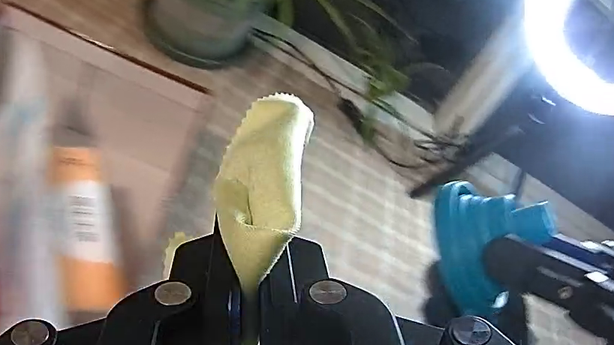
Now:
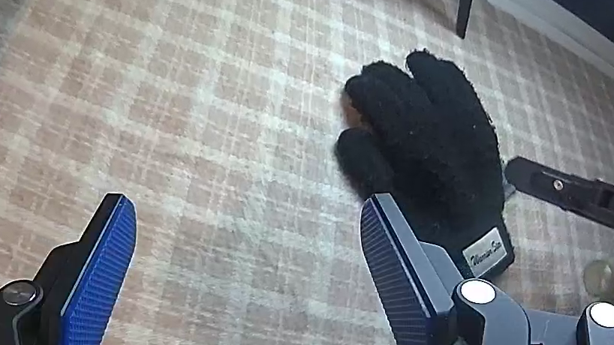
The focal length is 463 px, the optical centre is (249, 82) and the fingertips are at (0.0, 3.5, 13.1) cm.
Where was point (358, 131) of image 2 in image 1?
[437, 299]
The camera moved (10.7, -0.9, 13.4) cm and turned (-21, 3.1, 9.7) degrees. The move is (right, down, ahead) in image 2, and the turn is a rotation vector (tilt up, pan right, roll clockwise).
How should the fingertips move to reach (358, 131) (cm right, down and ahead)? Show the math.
In image 1: (437, 299)
Lens distortion: too large to triangulate
Depth by eye ≈ 31.8 cm
Right of the camera ≈ 7.7 cm
Down from the camera ≈ 3.4 cm
From the fingertips = (right, down, depth) − fingertips = (7.7, 3.4, 31.8) − (0.0, 3.5, 13.1) = (7.7, -0.1, 18.7) cm
Between the fingers? no
